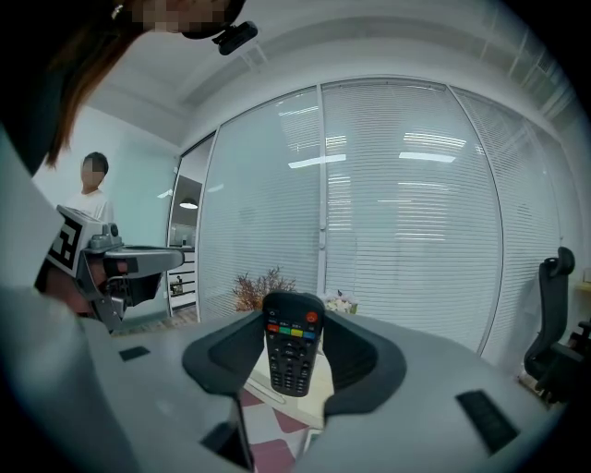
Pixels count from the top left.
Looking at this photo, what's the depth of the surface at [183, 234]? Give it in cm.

208.5 centimeters

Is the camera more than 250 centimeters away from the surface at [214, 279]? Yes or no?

No

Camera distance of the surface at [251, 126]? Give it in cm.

103.6 centimeters

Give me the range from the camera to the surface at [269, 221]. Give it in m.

0.884 meters

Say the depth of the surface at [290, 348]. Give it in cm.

9.8 centimeters

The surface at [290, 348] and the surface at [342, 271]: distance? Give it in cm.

65.3 centimeters

